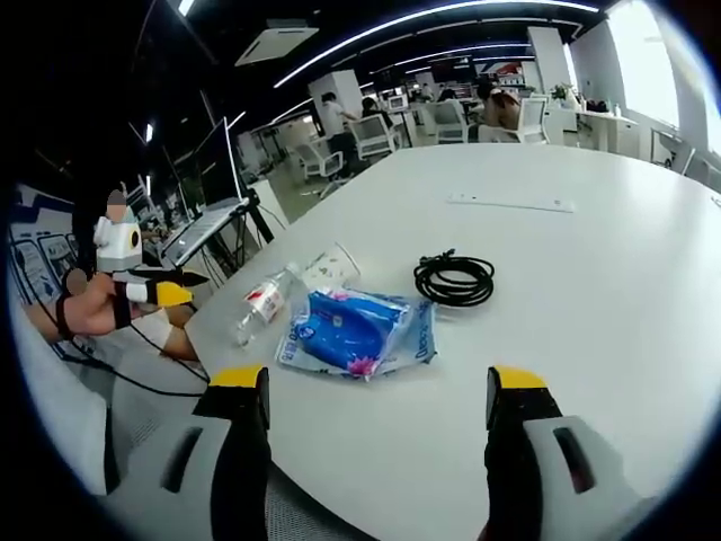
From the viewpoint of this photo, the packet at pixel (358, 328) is 27 cm away.
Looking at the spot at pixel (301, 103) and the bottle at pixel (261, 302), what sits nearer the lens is the bottle at pixel (261, 302).
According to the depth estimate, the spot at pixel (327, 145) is 329 cm from the camera.
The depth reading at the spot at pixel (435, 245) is 40 cm.
